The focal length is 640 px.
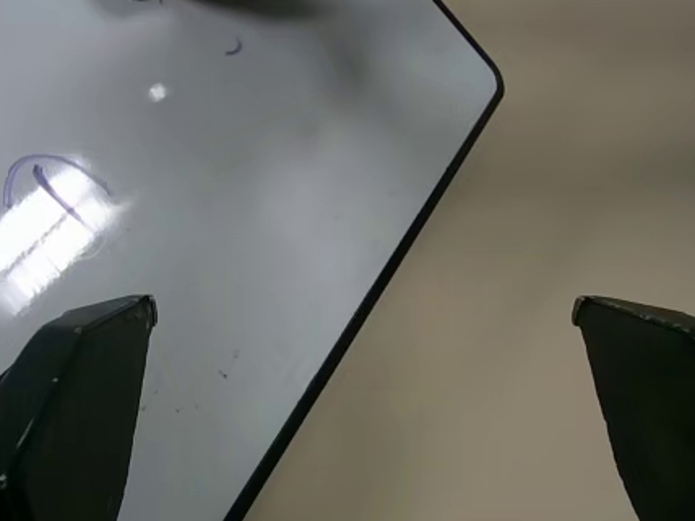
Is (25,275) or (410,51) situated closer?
(25,275)

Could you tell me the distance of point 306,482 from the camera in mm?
187

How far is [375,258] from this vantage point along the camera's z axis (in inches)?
9.05

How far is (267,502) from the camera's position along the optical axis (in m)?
0.181

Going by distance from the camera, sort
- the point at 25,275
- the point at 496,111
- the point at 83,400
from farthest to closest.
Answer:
the point at 496,111
the point at 25,275
the point at 83,400

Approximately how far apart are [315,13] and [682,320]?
0.682 ft

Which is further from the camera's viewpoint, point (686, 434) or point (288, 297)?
point (288, 297)

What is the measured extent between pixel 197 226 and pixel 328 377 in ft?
0.204

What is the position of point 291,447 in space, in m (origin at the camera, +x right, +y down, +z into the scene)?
(-0.017, 0.057, 0.192)

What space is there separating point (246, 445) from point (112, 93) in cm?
11.1

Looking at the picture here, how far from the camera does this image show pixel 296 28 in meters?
0.245

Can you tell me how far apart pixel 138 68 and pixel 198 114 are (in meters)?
0.023

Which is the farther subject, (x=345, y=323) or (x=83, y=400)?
(x=345, y=323)

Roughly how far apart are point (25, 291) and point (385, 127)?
0.151 m

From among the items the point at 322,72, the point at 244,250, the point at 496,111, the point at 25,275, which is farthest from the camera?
the point at 496,111

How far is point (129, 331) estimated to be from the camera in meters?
0.090

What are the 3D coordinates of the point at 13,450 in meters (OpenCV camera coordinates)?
(-0.032, 0.018, 0.059)

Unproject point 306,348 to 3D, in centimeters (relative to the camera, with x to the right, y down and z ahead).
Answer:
(-1.3, 2.8, 20.1)

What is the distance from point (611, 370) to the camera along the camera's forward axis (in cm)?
9.6

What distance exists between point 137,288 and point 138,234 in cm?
1.6

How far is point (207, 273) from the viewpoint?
189 millimetres

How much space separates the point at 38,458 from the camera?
6.0 cm

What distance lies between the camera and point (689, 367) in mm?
77
